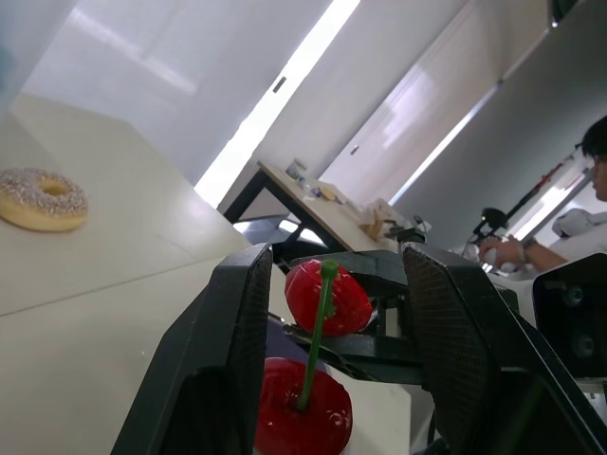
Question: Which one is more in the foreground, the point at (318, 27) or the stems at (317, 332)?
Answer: The stems at (317, 332)

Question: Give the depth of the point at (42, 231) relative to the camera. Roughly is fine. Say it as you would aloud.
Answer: Thirty-seven centimetres

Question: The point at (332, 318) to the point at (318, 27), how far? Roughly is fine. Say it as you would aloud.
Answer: One hundred forty centimetres

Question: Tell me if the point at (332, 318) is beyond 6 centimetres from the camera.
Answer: Yes

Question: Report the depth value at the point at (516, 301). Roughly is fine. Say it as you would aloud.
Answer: Seventeen centimetres

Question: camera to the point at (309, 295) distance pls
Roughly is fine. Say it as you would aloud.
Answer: Eleven centimetres

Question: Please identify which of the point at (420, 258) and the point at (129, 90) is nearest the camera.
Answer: The point at (420, 258)

